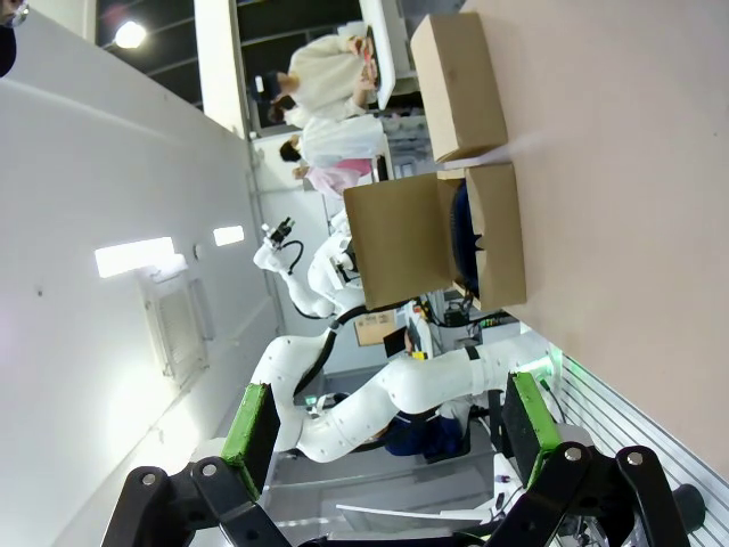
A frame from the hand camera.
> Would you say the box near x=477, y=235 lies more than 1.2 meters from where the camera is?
nope
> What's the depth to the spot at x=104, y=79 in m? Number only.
2.12
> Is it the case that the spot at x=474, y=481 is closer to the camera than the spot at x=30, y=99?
nope
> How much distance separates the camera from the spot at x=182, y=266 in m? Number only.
3.00
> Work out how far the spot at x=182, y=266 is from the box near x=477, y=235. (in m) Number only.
2.82
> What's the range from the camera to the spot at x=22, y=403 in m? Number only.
1.21
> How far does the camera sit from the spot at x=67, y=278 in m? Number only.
1.69
